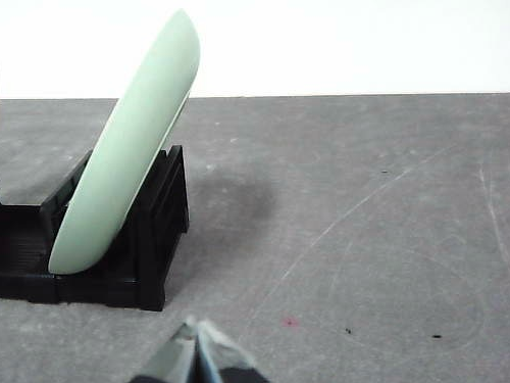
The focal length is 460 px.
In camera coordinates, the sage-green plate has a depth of 239 millimeters.
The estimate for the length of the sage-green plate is 170 millimeters.
